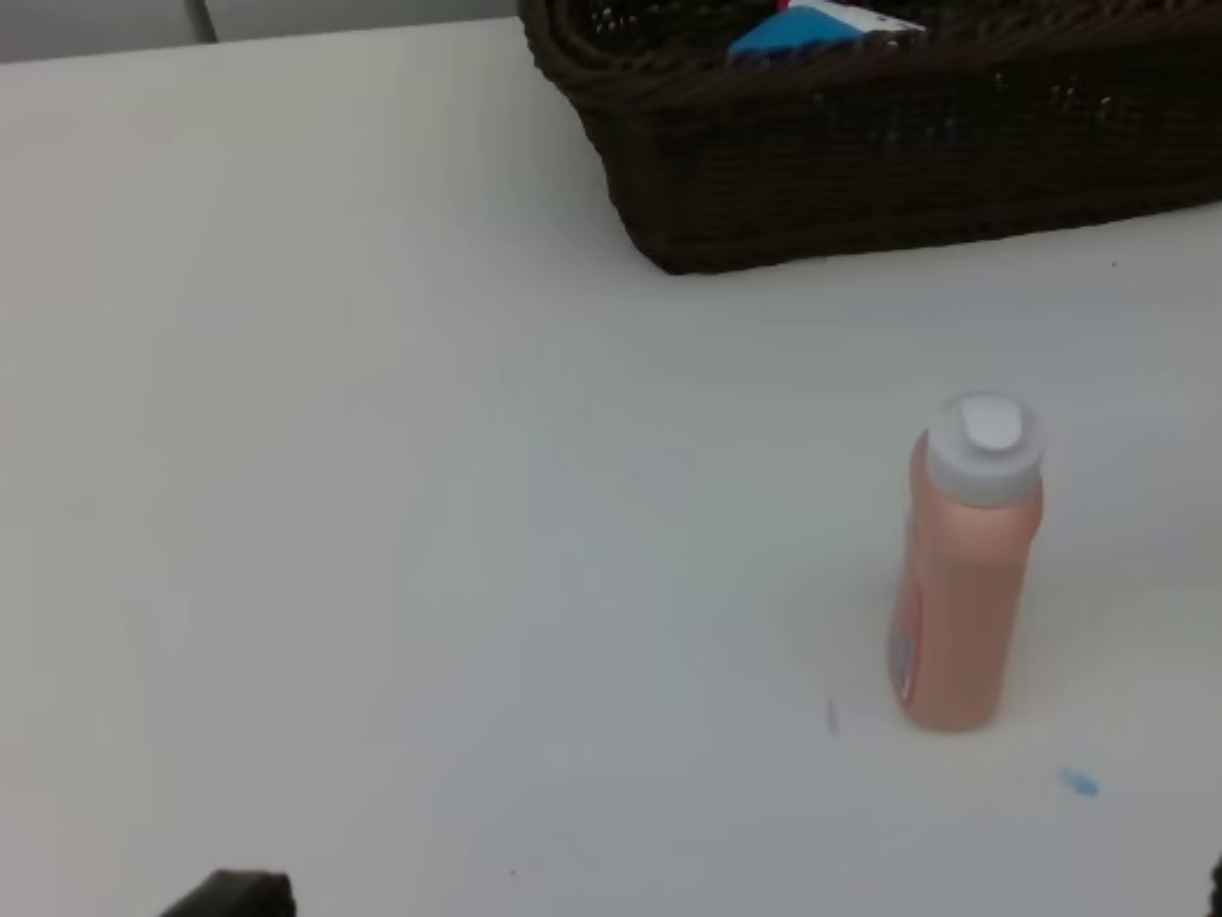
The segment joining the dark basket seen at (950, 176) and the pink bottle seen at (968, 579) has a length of 0.212 meters.
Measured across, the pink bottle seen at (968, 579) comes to 0.033 meters.
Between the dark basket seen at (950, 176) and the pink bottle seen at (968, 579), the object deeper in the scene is the dark basket.
